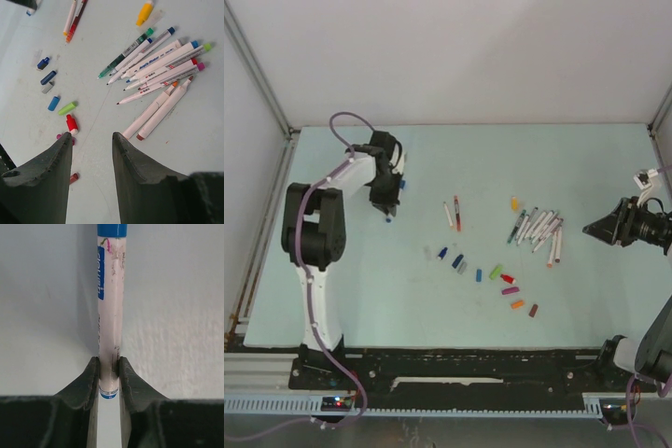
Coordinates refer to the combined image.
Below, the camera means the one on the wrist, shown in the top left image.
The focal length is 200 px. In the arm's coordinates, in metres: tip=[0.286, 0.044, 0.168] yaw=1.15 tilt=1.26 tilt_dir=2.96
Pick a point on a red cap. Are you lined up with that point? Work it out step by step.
Red cap: at (72, 124)
Going straight down, the gripper lands at: (163, 152)
Gap right in the image ≈ -0.156 m
Gap up in the image ≈ 0.060 m
Image right, in the arm's axes = (cos(yaw), sin(yaw)) = (cos(1.15), sin(1.15)) = (0.408, 0.913)
Image up, in the arm's axes = (-sin(yaw), cos(yaw)) = (-0.913, 0.408)
Move = gap right · image right + gap up · image up = -0.156 · (0.408, 0.913) + 0.060 · (-0.913, 0.408) = (-0.118, -0.118) m
New position = tip + move = (0.286, 0.044) + (-0.118, -0.118) = (0.168, -0.074) m
Distance to move = √((-0.118)² + (-0.118)²) = 0.167 m
Lined up (within 0.02 m)? 0.167 ≥ 0.02, so no
